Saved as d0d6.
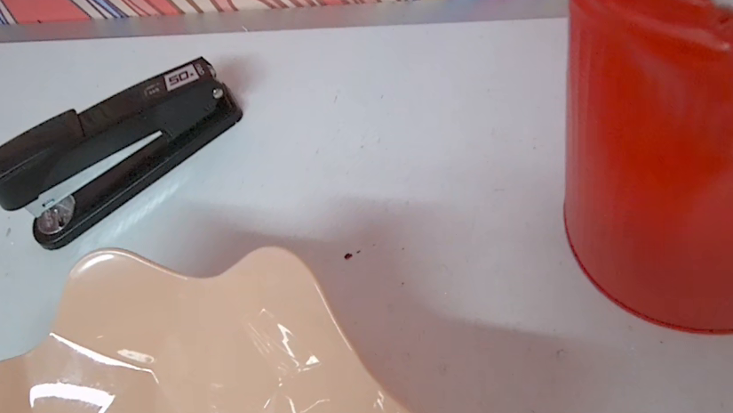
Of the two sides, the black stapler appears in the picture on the left.
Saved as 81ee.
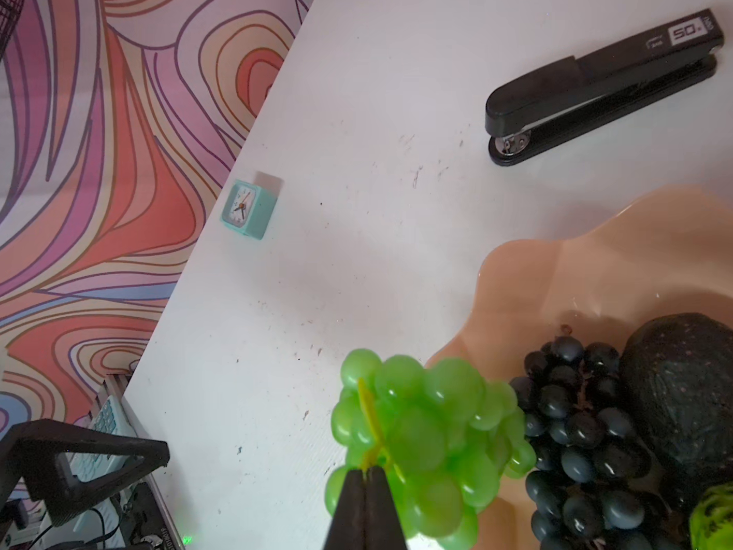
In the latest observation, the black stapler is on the right.
